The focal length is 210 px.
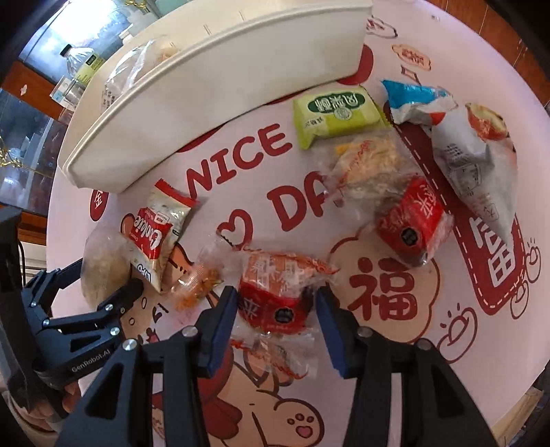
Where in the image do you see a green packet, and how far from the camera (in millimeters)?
(335,115), 127 millimeters

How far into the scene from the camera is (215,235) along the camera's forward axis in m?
0.151

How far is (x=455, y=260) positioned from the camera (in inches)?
4.29

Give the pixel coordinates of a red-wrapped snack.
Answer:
(275,292)

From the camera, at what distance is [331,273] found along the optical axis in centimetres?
12.1

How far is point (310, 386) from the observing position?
0.390 feet

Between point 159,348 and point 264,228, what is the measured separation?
0.100 metres

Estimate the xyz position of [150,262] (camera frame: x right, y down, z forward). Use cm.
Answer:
(-9.5, 1.9, 13.8)

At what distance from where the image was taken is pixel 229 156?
15.9 cm

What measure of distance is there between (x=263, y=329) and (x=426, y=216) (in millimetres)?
107

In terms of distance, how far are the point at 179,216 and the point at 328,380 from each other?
157 millimetres

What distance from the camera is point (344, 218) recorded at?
0.132 metres

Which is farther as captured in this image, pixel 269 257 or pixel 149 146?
pixel 149 146

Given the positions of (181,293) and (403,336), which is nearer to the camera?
(403,336)

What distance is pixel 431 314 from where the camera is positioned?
0.108m

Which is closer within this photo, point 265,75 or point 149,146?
point 265,75

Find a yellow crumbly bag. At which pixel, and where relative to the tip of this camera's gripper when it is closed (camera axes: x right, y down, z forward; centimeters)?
(371, 162), offset (5.4, -8.0, -2.2)

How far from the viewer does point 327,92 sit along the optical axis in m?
0.130

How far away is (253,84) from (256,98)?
17mm

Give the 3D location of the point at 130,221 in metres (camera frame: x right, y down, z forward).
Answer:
(-0.148, -0.016, 0.176)
